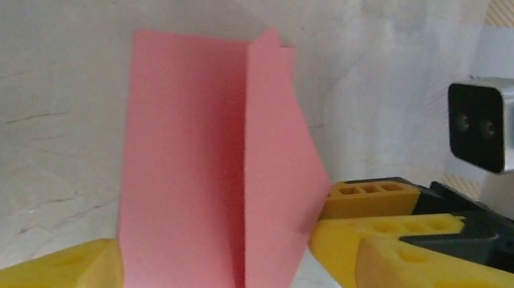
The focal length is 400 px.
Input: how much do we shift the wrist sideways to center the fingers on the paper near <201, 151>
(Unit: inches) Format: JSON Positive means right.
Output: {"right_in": -0.5}
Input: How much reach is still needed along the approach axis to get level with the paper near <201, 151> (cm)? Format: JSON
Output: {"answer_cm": 6.3}
